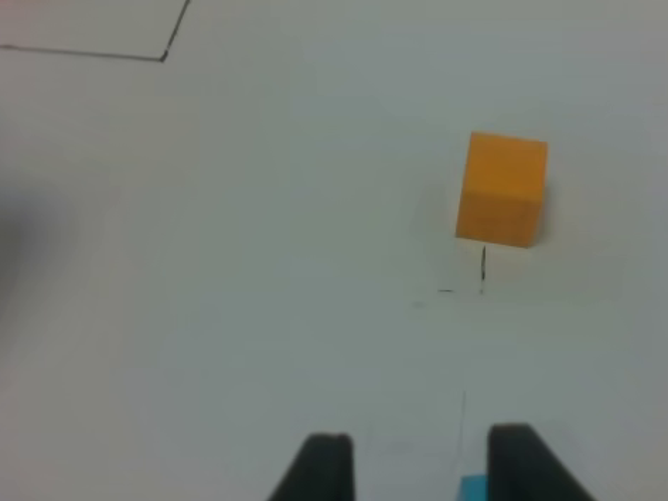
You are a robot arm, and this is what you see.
Range to pixel (665, 234)? Measure in cm. Roughly is fine. Digits only. -> 45
Depth estimate for pixel (466, 327), please. Measure in cm. Roughly is fine. Digits only. -> 41
What's the range from the camera to pixel (535, 61)? Measure in cm. Roughly is fine. Digits only. -> 53
Distance of pixel (443, 363) from camera < 70 cm? Write 1 for yes and 0 for no. -> 1
Estimate the camera's range to pixel (603, 268). Measure in cm. Roughly is fine. Digits only. -> 43
What's the extra depth of pixel (505, 102) beyond pixel (440, 317)? Measure in cm. Roughly is fine. Digits only. -> 9
